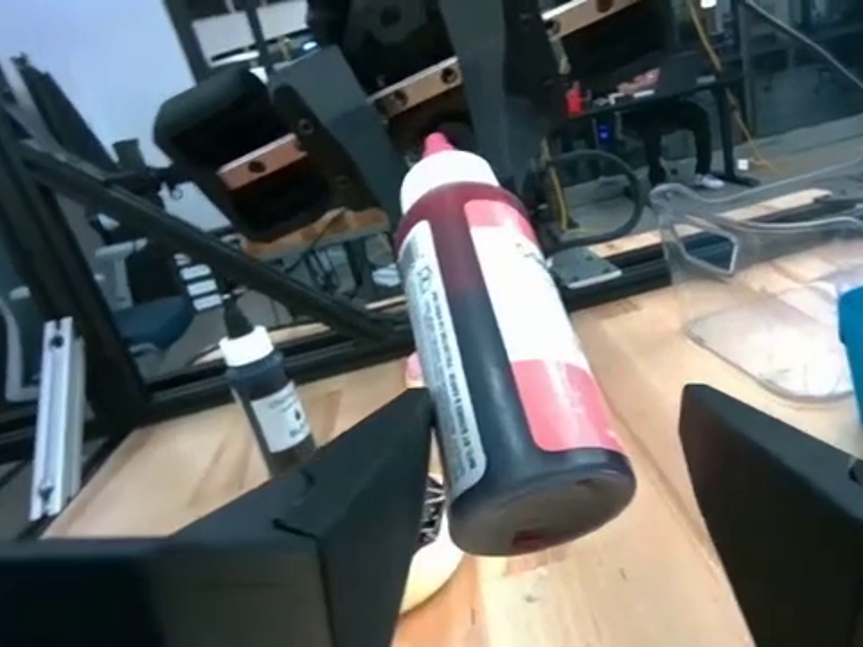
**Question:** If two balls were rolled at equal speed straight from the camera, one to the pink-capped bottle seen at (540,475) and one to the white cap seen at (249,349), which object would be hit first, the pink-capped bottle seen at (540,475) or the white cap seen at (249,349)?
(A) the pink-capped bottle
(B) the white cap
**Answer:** (A) the pink-capped bottle

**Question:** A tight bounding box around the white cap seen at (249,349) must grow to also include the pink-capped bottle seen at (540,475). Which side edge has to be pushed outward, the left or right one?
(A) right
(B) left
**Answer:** (A) right

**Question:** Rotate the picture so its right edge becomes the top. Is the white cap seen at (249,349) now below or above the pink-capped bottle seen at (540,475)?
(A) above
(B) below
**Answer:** (B) below

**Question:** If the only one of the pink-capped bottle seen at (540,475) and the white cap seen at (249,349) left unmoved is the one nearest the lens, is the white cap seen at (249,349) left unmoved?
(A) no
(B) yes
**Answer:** (A) no

